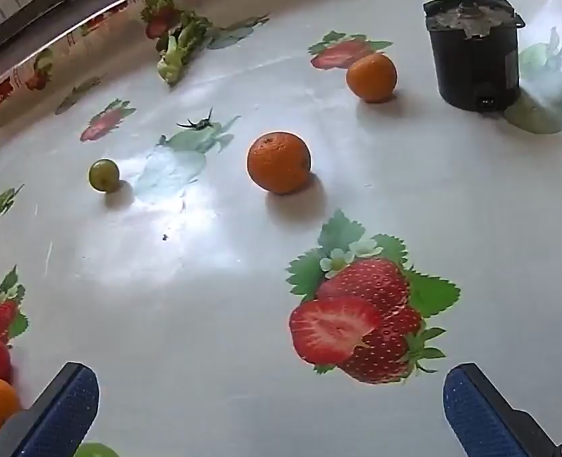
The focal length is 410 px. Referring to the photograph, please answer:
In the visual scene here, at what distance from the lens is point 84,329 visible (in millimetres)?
222

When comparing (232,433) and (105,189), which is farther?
(105,189)

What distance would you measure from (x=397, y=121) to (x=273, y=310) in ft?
0.484

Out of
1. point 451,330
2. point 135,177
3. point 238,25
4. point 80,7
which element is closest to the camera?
point 451,330

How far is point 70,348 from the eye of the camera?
0.216 metres

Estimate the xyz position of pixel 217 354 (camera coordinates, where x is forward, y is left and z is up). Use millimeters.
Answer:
(184, 29, -58)

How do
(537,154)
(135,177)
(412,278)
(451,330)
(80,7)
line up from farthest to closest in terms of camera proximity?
1. (80,7)
2. (135,177)
3. (537,154)
4. (412,278)
5. (451,330)

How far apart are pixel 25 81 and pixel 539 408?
74.2 centimetres

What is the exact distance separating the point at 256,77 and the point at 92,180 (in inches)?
6.76

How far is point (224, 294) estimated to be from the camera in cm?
20.6

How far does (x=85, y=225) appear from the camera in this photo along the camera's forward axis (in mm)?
294

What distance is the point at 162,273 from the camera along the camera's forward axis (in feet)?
0.761

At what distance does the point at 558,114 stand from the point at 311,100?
0.586ft

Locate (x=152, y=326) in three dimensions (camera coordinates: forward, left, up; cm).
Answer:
(20.7, 6.8, -5.1)

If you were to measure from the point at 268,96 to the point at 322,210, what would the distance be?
0.149 meters

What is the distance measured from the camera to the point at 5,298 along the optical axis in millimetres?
273

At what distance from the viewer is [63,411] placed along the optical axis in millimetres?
81

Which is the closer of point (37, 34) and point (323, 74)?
point (323, 74)

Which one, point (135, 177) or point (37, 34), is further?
point (37, 34)

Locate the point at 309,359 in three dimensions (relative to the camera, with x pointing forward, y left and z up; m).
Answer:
(0.167, -0.012, -0.055)

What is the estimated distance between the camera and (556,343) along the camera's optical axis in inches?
5.24

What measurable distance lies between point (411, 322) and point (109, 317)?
165 mm

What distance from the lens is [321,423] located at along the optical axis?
5.80 inches
